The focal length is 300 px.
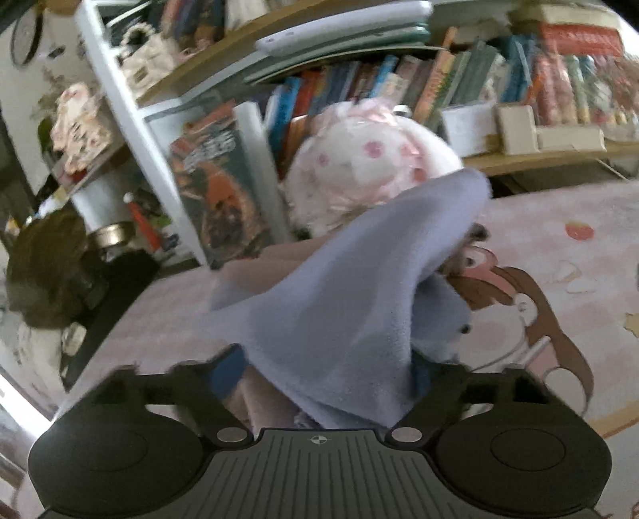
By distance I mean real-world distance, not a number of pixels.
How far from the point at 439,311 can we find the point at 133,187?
0.986 m

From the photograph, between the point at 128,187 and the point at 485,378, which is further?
the point at 128,187

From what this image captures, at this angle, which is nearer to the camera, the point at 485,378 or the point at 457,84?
the point at 485,378

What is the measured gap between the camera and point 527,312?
203 millimetres

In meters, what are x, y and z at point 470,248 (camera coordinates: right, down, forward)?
(0.163, -0.030, 0.296)

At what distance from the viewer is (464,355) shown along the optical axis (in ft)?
0.659

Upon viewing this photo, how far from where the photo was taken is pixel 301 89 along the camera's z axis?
1.343 ft

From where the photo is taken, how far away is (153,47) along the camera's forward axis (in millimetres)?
319

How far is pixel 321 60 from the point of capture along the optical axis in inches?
13.87

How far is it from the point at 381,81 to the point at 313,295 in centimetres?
37.6

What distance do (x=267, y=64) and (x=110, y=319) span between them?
0.558 meters

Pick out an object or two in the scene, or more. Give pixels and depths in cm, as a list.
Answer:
- pink checked desk mat [559, 255]: 22.9 cm
- lavender fleece garment [340, 303]: 15.5 cm

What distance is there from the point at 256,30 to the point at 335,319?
0.389 meters

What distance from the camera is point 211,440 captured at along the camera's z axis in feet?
0.185

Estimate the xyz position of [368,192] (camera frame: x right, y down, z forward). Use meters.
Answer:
(0.053, -0.092, 0.319)

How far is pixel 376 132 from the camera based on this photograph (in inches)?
11.39

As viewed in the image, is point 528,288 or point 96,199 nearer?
point 528,288

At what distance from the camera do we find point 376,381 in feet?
0.425
